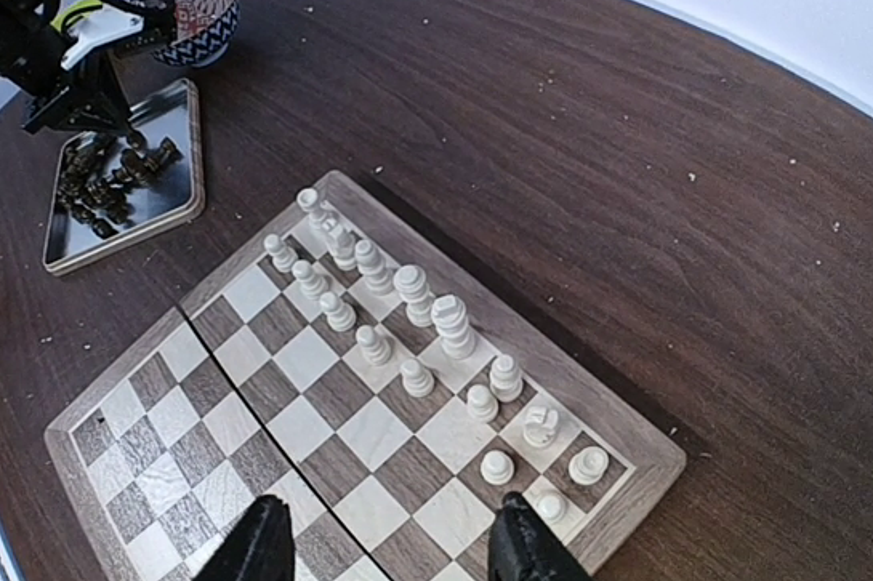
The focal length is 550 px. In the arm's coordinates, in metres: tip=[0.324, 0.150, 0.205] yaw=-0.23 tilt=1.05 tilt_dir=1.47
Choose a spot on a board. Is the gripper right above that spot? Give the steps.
Board: pixel (383, 463)
Spot straight below the gripper: (466, 545)
Error right in the image: about -0.039 m
Error up in the image: about 0.044 m
Image right, in the arm's axes = (cos(yaw), sin(yaw)) = (cos(-0.23), sin(-0.23)) = (0.974, -0.228)
Image up, in the arm's axes = (-sin(yaw), cos(yaw)) = (0.228, 0.974)
Move = error right * image right + error up * image up = -0.039 * (0.974, -0.228) + 0.044 * (0.228, 0.974) = (-0.028, 0.052) m
Goal = tip + move = (0.324, 0.150) + (-0.028, 0.052) = (0.296, 0.202) m
Distance to move = sqrt((-0.028)^2 + 0.052^2) = 0.059 m
Lined up (within 0.02 m)? 0.059 >= 0.02, so no
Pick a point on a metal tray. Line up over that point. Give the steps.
Metal tray: pixel (167, 204)
Spot straight below the gripper: (466, 545)
Error right in the image: about -0.227 m
Error up in the image: about 0.261 m
Image right, in the arm's axes = (cos(yaw), sin(yaw)) = (cos(-0.23), sin(-0.23)) = (0.974, -0.228)
Image up, in the arm's axes = (-sin(yaw), cos(yaw)) = (0.228, 0.974)
Move = error right * image right + error up * image up = -0.227 * (0.974, -0.228) + 0.261 * (0.228, 0.974) = (-0.162, 0.306) m
Goal = tip + move = (0.324, 0.150) + (-0.162, 0.306) = (0.162, 0.456) m
Distance to move = sqrt((-0.162)^2 + 0.306^2) = 0.346 m
Lined up already (within 0.02 m)? 0.346 >= 0.02, so no
